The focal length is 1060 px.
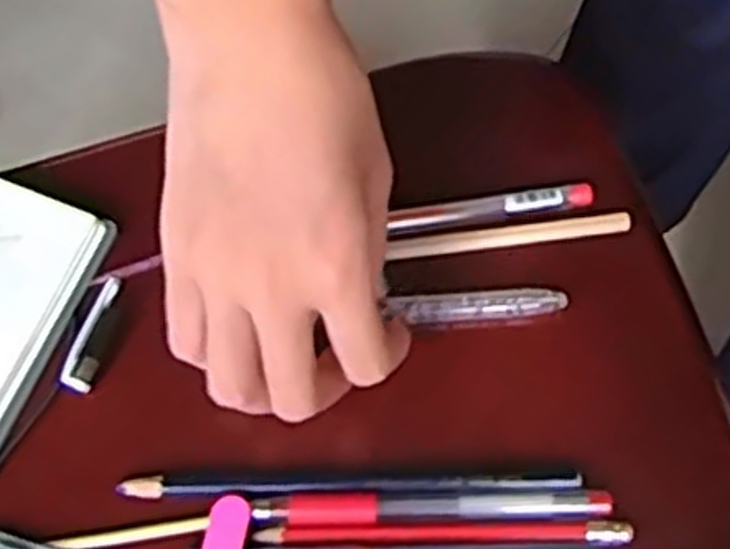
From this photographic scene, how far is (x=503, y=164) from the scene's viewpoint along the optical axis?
1.384ft

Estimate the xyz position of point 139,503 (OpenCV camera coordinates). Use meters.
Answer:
(-0.078, 0.080, 0.372)

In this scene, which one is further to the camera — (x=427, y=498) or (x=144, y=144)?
(x=144, y=144)

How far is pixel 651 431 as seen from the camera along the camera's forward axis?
0.38 meters

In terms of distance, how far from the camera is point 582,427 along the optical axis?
38.2 centimetres

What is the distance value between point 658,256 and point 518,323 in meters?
0.06

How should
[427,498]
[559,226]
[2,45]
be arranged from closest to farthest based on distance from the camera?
[427,498]
[559,226]
[2,45]

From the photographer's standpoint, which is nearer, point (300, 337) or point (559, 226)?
point (300, 337)

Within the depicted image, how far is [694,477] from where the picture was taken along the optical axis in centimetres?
37.2

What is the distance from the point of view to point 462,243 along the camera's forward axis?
405 millimetres

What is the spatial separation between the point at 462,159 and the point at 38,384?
181 mm

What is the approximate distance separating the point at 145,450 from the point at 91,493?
23 millimetres

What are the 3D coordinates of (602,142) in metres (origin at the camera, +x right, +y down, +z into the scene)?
(0.095, -0.053, 0.420)

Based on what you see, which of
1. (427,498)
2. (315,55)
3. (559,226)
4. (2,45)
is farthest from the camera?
(2,45)

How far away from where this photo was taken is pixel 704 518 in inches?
14.38

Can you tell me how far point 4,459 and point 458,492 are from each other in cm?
16.1

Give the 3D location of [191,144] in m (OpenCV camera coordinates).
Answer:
(-0.051, -0.038, 0.317)

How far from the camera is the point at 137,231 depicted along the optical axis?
414mm

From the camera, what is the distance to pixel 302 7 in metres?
0.30

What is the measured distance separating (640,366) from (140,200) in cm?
20.2

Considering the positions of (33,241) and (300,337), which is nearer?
(300,337)

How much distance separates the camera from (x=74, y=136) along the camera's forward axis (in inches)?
37.37

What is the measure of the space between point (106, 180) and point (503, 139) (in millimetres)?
159
